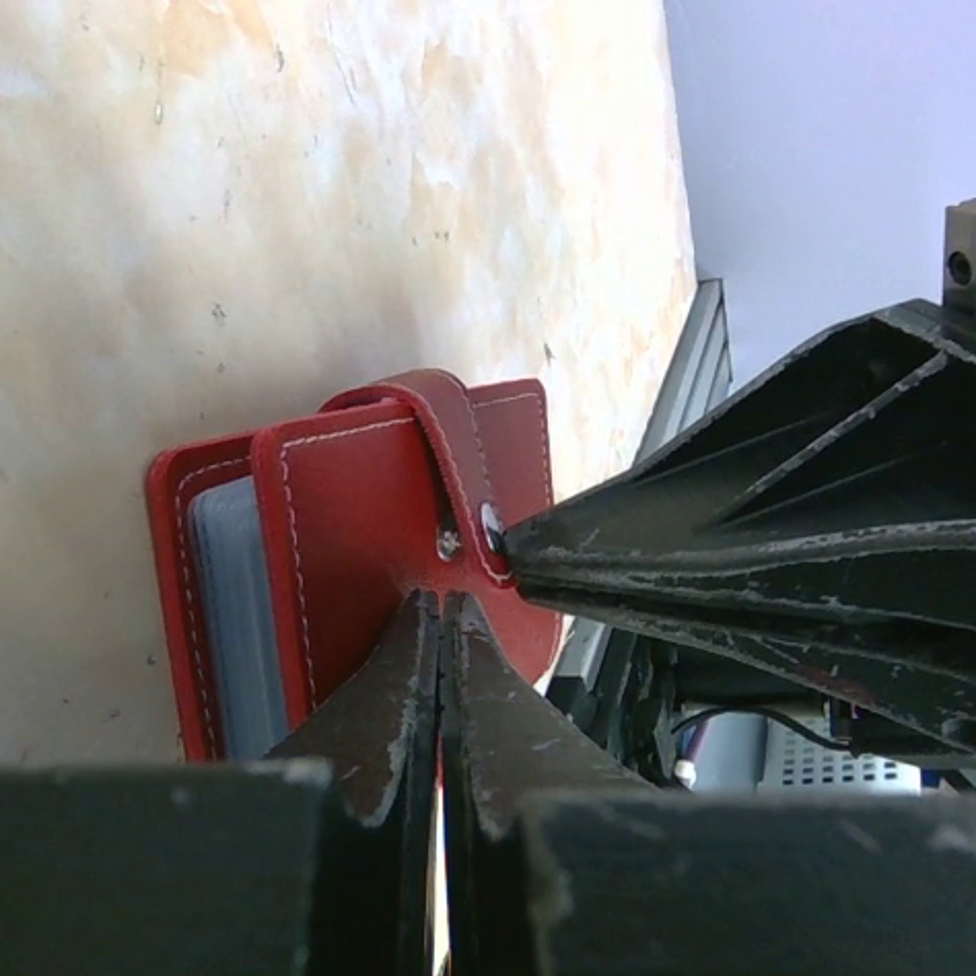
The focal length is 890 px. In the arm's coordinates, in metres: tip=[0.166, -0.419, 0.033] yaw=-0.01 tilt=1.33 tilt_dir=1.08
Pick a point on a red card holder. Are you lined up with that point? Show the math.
Red card holder: pixel (414, 462)
Spot straight below the gripper: (439, 609)
Gap right in the image ≈ -0.005 m
Gap up in the image ≈ 0.024 m
Image right, in the arm's axes = (cos(yaw), sin(yaw)) = (cos(-0.01), sin(-0.01)) = (1.000, -0.010)
Image up, in the arm's axes = (-sin(yaw), cos(yaw)) = (0.010, 1.000)
Move = gap right × image right + gap up × image up = -0.005 × (1.000, -0.010) + 0.024 × (0.010, 1.000) = (-0.005, 0.024) m
New position = tip + move = (0.166, -0.419) + (-0.005, 0.024) = (0.161, -0.395) m
Distance to move = √((-0.005)² + 0.024²) = 0.025 m
Lined up (within 0.02 m)? 0.025 ≥ 0.02, so no
